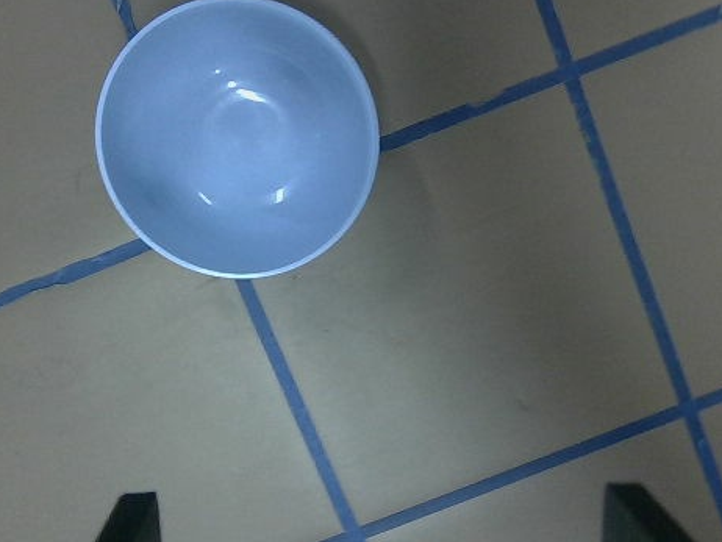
Please report the distance between the lens and the surface at (64, 39). Roughly is fine. -> approx. 43 cm
Please report the distance between the lens and the surface at (150, 394). Roughly is fine. -> approx. 49 cm
How far away from the viewer does the surface at (324, 377) sit? Roughly is fine. -> approx. 49 cm
What distance separates the surface at (61, 467) from the camera? Roughly is fine. -> approx. 49 cm
The surface at (253, 217) — depth? Roughly is fine. -> approx. 45 cm
